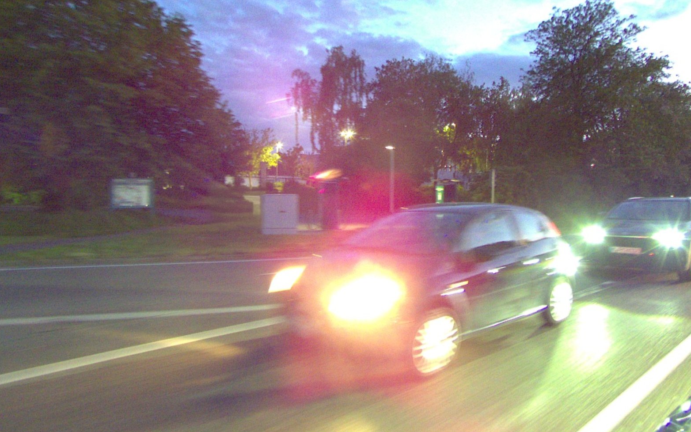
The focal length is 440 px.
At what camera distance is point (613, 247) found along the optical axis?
28.2 ft

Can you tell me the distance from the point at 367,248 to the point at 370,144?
38780 millimetres

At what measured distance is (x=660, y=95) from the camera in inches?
1517

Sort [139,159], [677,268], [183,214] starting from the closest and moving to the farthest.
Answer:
[677,268] → [139,159] → [183,214]

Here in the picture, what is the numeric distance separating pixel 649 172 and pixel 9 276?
5160cm

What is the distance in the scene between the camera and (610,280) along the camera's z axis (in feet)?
27.7

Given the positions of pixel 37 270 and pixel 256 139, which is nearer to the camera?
pixel 37 270

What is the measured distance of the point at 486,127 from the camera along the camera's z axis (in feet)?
193

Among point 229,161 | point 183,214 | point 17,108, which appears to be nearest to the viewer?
point 17,108

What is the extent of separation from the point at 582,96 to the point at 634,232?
97.8 feet

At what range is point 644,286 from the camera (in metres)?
7.80

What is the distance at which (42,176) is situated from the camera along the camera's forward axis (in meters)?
21.4

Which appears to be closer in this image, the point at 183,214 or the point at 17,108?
the point at 17,108

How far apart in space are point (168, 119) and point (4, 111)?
733cm

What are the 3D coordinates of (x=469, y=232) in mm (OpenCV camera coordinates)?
(1342, 171, 4843)

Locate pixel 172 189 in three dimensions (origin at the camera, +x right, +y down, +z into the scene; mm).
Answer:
(-15407, -2274, 38212)

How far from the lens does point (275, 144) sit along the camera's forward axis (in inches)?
2980

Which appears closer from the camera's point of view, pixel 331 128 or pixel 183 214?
pixel 183 214

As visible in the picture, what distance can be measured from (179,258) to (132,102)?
13866 millimetres

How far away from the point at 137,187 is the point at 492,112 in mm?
48357

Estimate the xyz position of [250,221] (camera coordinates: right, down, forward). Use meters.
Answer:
(-5.16, 0.32, 23.59)

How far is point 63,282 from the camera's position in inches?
315

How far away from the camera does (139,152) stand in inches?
911
